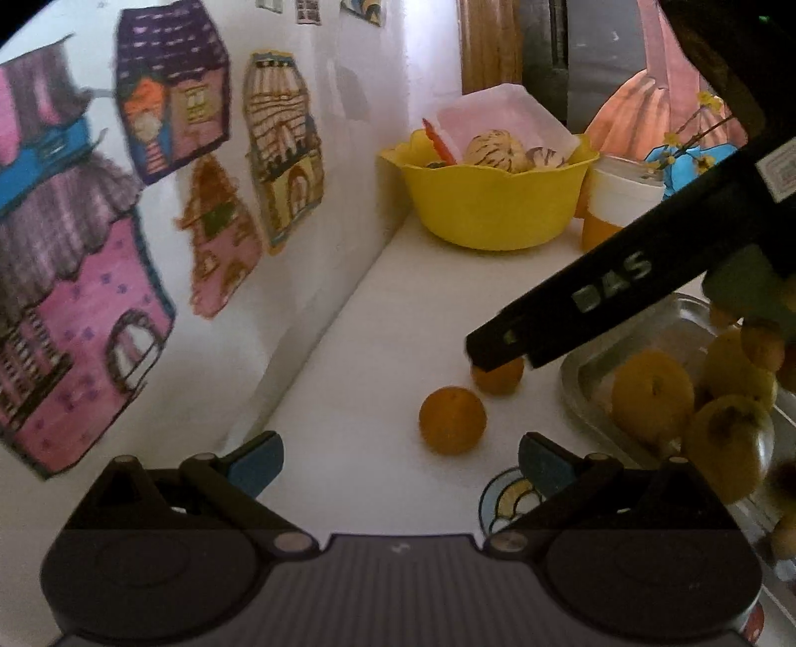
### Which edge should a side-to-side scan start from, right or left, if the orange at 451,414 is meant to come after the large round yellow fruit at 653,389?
right

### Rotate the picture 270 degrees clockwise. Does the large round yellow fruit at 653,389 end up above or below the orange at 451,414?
above

